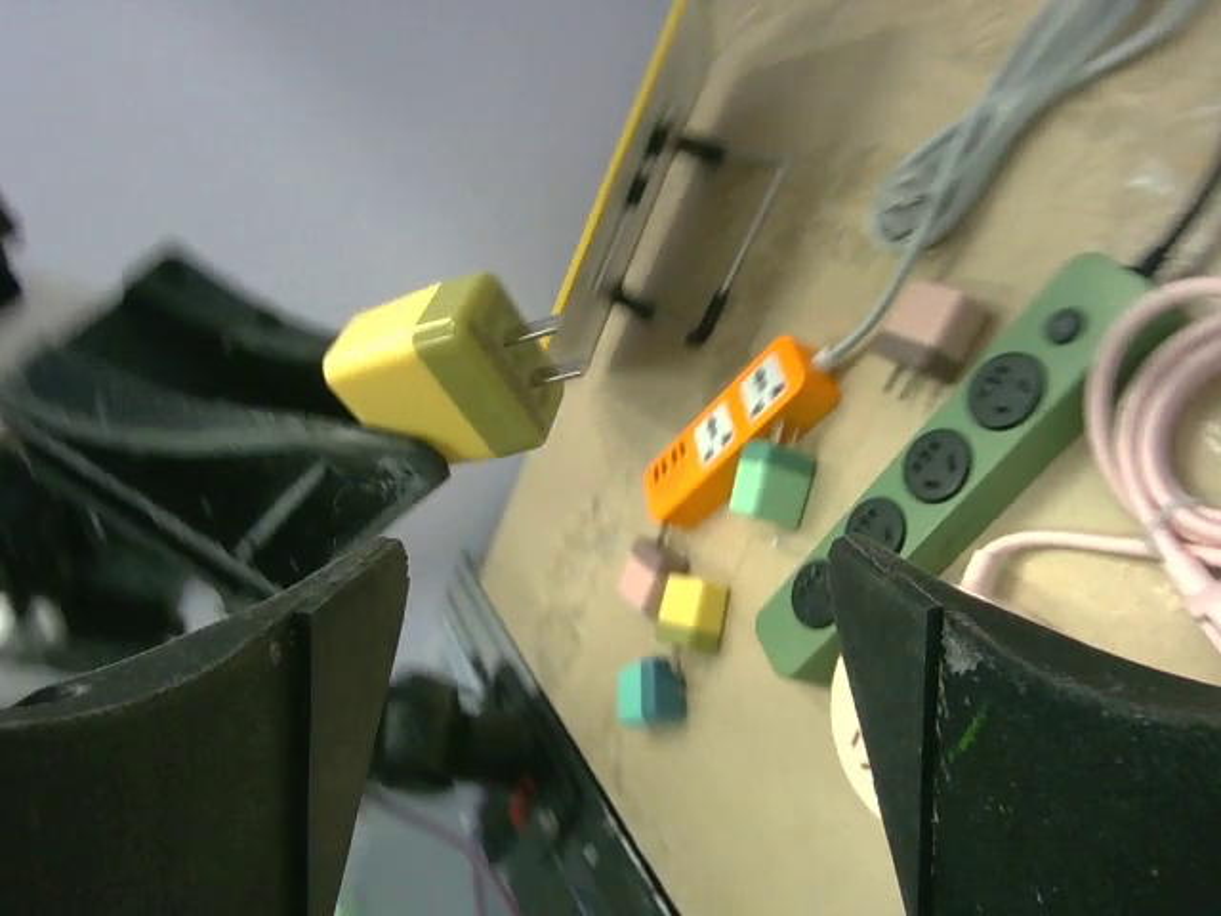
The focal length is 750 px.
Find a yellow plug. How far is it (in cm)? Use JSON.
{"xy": [443, 367], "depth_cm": 16.7}
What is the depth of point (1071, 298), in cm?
31.6
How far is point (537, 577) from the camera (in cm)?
73.8
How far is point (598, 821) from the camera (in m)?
0.536
